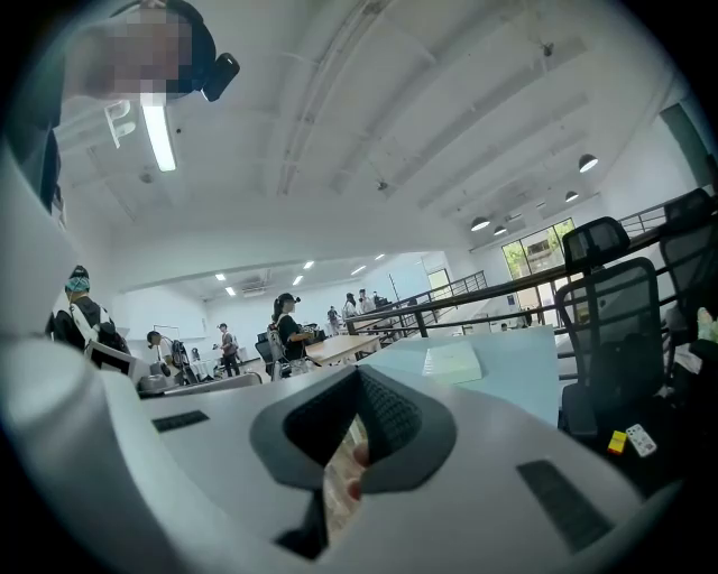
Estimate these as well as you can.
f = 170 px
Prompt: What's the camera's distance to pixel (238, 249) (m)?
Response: 2.16 meters

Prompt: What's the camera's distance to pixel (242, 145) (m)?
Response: 1.67 meters

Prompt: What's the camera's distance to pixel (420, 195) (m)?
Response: 4.50 meters

